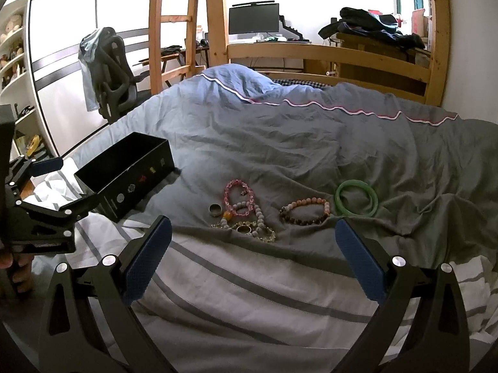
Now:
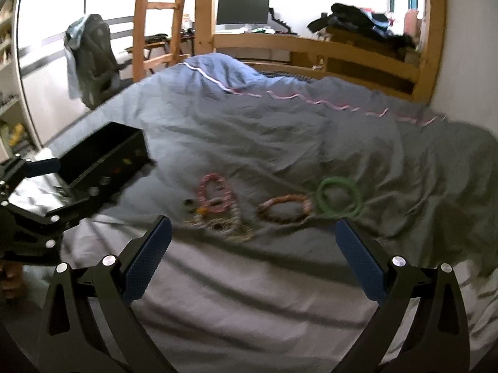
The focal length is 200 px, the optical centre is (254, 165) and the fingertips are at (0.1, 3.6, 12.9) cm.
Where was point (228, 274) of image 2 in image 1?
[254, 272]
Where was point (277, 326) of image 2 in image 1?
[300, 320]
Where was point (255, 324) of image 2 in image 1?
[279, 319]
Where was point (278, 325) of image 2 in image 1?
[301, 320]
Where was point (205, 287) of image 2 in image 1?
[232, 284]
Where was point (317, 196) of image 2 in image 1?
[335, 198]
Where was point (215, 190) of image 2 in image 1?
[239, 195]
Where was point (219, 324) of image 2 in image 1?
[245, 319]
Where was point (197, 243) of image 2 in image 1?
[224, 244]
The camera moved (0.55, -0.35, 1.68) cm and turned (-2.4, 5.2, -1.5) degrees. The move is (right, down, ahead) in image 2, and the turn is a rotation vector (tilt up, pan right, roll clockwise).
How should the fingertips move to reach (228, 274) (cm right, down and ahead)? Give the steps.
In image 1: (254, 272)
Lens distortion: too large to triangulate
Depth ≈ 17.4 cm
Right of the camera ≈ -2.6 cm
Down from the camera ≈ 10.7 cm
Offset = (right, down, depth) - fingertips = (-2.6, 10.7, 17.4) - (0.1, 3.6, 12.9) = (-2.7, 7.1, 4.5) cm
Between the fingers? no
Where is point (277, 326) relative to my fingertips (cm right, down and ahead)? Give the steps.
In image 1: (300, 320)
Lens distortion: too large to triangulate
Depth ≈ 13.7 cm
Right of the camera ≈ 2.1 cm
Down from the camera ≈ 14.7 cm
Offset = (right, down, depth) - fingertips = (2.1, 14.7, 13.7) - (0.1, 3.6, 12.9) = (2.0, 11.1, 0.8) cm
Between the fingers? no
